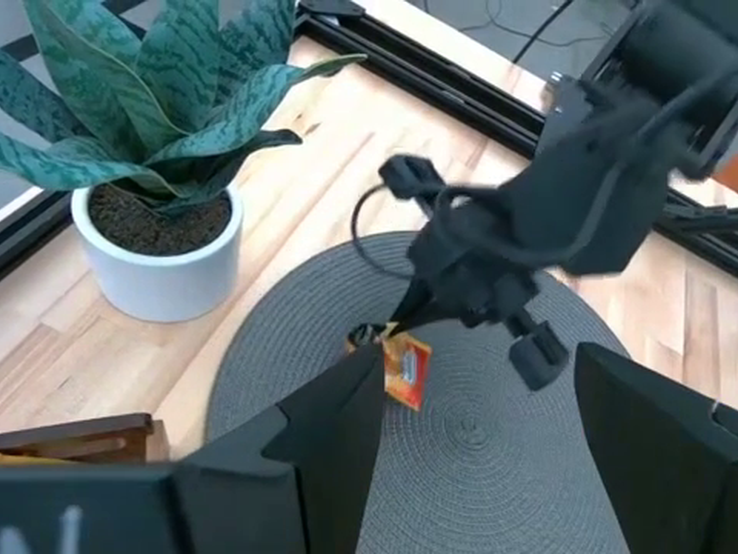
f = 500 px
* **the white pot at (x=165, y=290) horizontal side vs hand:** left
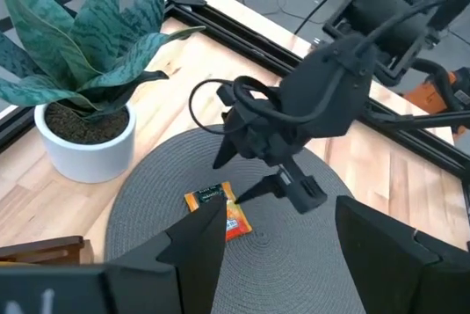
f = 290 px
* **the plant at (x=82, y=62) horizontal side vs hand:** left
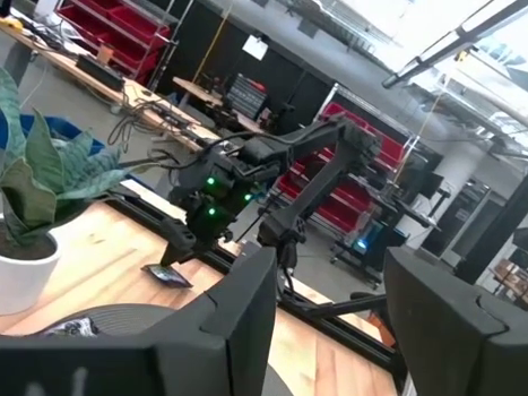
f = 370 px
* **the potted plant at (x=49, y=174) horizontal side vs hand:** left
